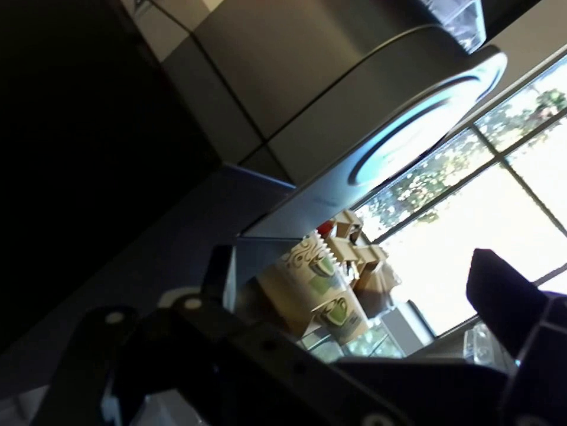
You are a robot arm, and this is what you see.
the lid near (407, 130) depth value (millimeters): 255
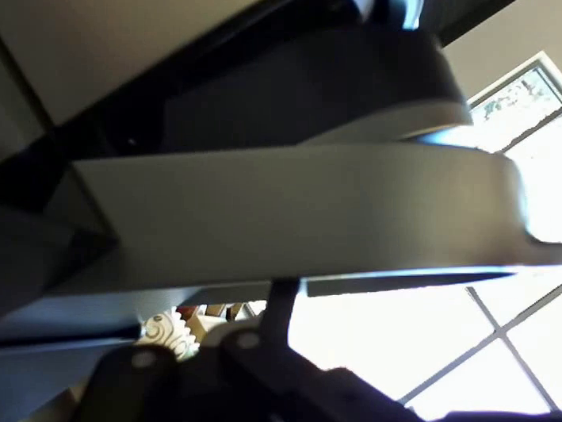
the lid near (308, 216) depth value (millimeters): 135
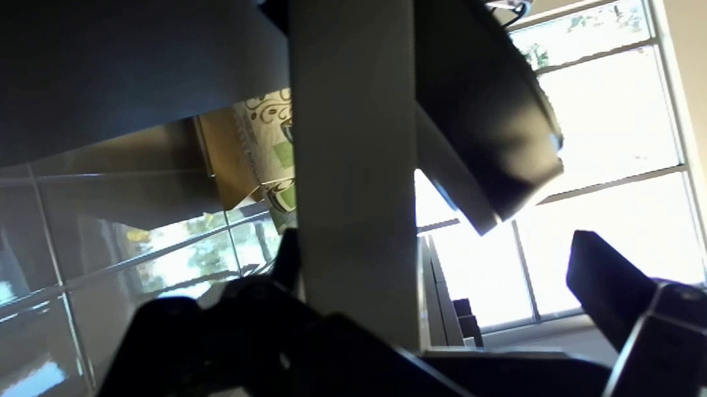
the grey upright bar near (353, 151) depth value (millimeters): 127
